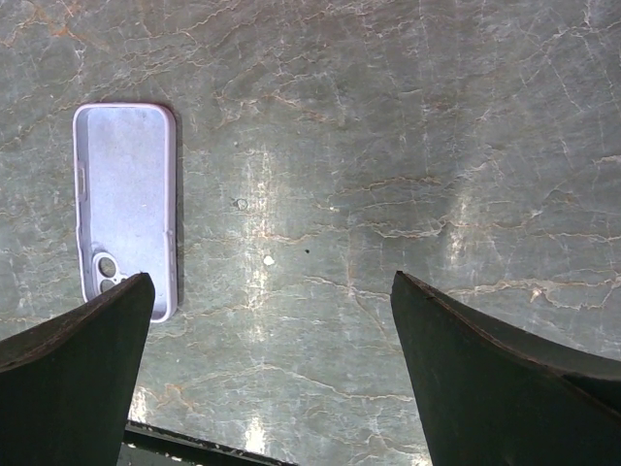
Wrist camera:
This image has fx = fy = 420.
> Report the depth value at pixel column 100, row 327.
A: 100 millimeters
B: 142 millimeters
A
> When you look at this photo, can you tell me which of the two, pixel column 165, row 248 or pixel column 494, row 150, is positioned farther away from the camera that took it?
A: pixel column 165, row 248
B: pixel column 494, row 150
A
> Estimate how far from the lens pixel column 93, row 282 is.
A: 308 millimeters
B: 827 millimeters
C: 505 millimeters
A
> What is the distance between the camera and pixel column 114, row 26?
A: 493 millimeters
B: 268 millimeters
B
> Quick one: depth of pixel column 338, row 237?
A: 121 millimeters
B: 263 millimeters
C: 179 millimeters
B
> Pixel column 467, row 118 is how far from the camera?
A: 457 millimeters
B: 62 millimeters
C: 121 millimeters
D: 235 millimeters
D
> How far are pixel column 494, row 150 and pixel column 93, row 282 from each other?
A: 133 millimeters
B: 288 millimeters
B
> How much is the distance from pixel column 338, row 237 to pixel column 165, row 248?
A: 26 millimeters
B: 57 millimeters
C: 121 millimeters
C
